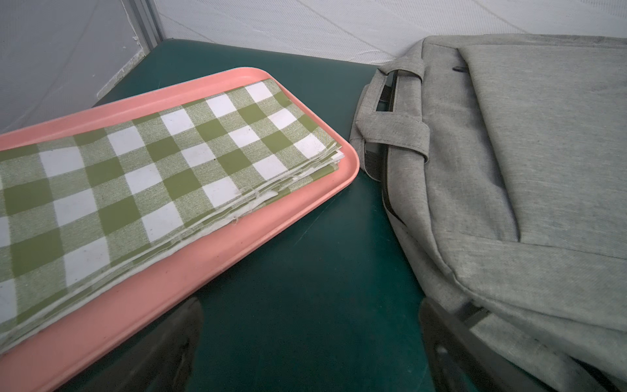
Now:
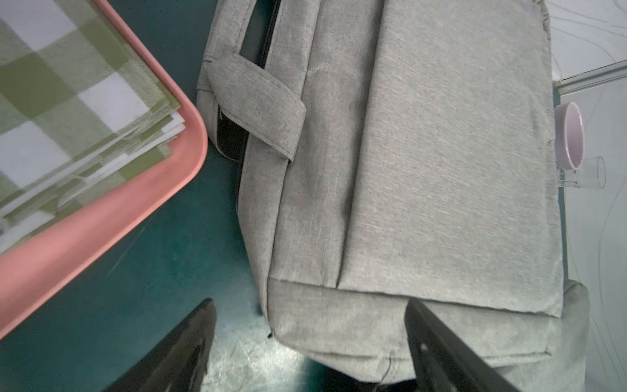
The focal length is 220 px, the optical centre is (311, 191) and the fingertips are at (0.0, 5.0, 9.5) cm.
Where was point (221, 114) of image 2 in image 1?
[365, 150]
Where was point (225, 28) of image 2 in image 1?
[365, 108]
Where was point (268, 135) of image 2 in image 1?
[405, 142]
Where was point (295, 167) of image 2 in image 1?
[431, 162]
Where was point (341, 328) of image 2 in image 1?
[550, 276]
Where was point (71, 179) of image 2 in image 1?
[288, 177]
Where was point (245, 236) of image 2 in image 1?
[400, 208]
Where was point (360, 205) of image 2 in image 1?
[511, 169]
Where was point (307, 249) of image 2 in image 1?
[466, 209]
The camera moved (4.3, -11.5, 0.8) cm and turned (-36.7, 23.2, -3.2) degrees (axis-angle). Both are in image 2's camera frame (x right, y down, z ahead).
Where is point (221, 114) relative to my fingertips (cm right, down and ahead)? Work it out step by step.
In image 1: (365, 150)
Lens distortion: small
Without the rotation = (365, 150) rotated by (36.7, -23.2, 3.2) degrees = (283, -43)
Shift in y = -43 - 114 = -157 px
Pixels from centre = -43 - 191 = -234 px
Depth = (focal length × move down - pixels from centre × move ahead) / shift = (220 × (-11.5) - (-234) × 0.8) / (-157) = (-2530 - (-187.2)) / (-157) = -2342.8 / (-157) = 14.9 cm
Right of the camera ≈ -6.1 cm
Down from the camera ≈ -4.9 cm
Offset = (right, down, depth) - fingertips = (-6.1, -4.9, 14.9) - (0.0, 5.0, 9.5) = (-6.1, -9.9, 5.4) cm
Between the fingers? no
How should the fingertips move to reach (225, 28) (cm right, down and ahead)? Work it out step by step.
In image 1: (365, 108)
Lens distortion: small
Without the rotation = (365, 108) rotated by (36.7, -23.2, 3.2) degrees = (290, -140)
Shift in y = -140 - 28 = -168 px
Pixels from centre = -140 - 191 = -331 px
Depth = (focal length × move down - pixels from centre × move ahead) / shift = (220 × (-11.5) - (-331) × 0.8) / (-168) = (-2530 - (-264.8)) / (-168) = -2265.2 / (-168) = 13.5 cm
Right of the camera ≈ -5.3 cm
Down from the camera ≈ -9.4 cm
Offset = (right, down, depth) - fingertips = (-5.3, -9.4, 13.5) - (0.0, 5.0, 9.5) = (-5.3, -14.4, 4.0) cm
Between the fingers? no
